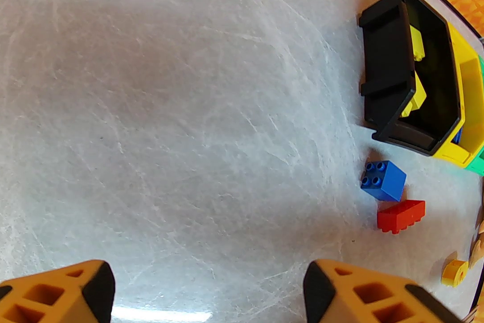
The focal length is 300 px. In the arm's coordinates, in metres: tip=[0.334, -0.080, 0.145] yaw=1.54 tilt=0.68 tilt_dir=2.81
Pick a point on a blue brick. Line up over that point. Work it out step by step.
Blue brick: at (384, 180)
Spot straight below the gripper: (144, 213)
Error right in the picture ~ 0.224 m
Error up in the picture ~ 0.018 m
Picture right, in the arm's axes = (cos(yaw), sin(yaw)) = (cos(1.54), sin(1.54)) = (0.031, 1.000)
Picture up, in the arm's axes = (-sin(yaw), cos(yaw)) = (-1.000, 0.031)
Move = error right * picture right + error up * picture up = 0.224 * (0.031, 1.000) + 0.018 * (-1.000, 0.031) = (-0.011, 0.225) m
Goal = tip + move = (0.334, -0.080) + (-0.011, 0.225) = (0.323, 0.145) m
Length of the move = sqrt((-0.011)**2 + 0.225**2) = 0.225 m
Already lined up (within 0.02 m)? 0.225 >= 0.02, so no
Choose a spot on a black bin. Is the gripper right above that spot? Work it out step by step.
Black bin: at (386, 62)
Spot straight below the gripper: (144, 213)
Error right in the picture ~ 0.233 m
Error up in the picture ~ 0.138 m
Picture right, in the arm's axes = (cos(yaw), sin(yaw)) = (cos(1.54), sin(1.54)) = (0.031, 1.000)
Picture up, in the arm's axes = (-sin(yaw), cos(yaw)) = (-1.000, 0.031)
Move = error right * picture right + error up * picture up = 0.233 * (0.031, 1.000) + 0.138 * (-1.000, 0.031) = (-0.131, 0.237) m
Goal = tip + move = (0.334, -0.080) + (-0.131, 0.237) = (0.203, 0.157) m
Length of the move = sqrt((-0.131)**2 + 0.237**2) = 0.271 m
Lined up (within 0.02 m)? 0.271 >= 0.02, so no
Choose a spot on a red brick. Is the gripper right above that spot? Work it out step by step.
Red brick: at (401, 216)
Spot straight below the gripper: (144, 213)
Error right in the picture ~ 0.257 m
Error up in the picture ~ -0.024 m
Picture right, in the arm's axes = (cos(yaw), sin(yaw)) = (cos(1.54), sin(1.54)) = (0.031, 1.000)
Picture up, in the arm's axes = (-sin(yaw), cos(yaw)) = (-1.000, 0.031)
Move = error right * picture right + error up * picture up = 0.257 * (0.031, 1.000) + (-0.024) * (-1.000, 0.031) = (0.032, 0.256) m
Goal = tip + move = (0.334, -0.080) + (0.032, 0.256) = (0.366, 0.176) m
Length of the move = sqrt(0.032**2 + 0.256**2) = 0.258 m
Lined up (within 0.02 m)? 0.258 >= 0.02, so no
